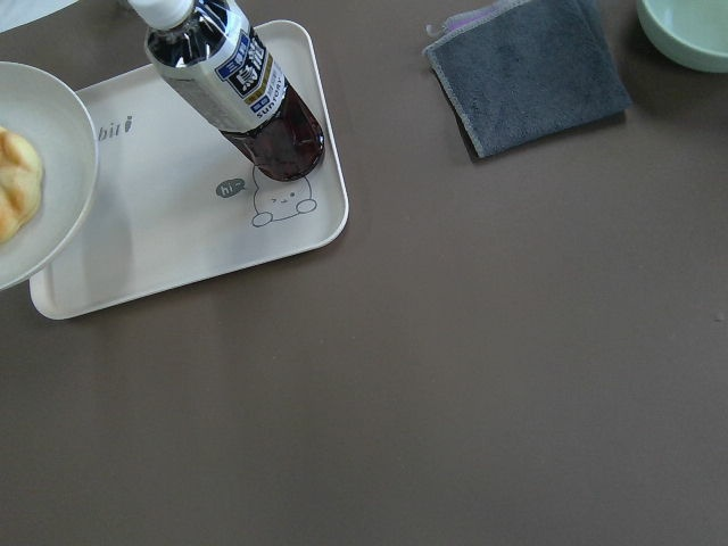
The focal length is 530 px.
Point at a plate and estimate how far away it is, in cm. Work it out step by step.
Pixel: (41, 108)
Edges: (48, 74), (48, 262)
Size in pixels = 262 − 74 = 188 px
Real size ≈ 15.8 cm
Distance from the camera = focal length × real size / size in pixels = 530 × 15.8 / 188 = 44.5 cm
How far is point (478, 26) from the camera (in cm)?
44.2
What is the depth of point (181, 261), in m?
0.466
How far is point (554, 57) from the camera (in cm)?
42.7
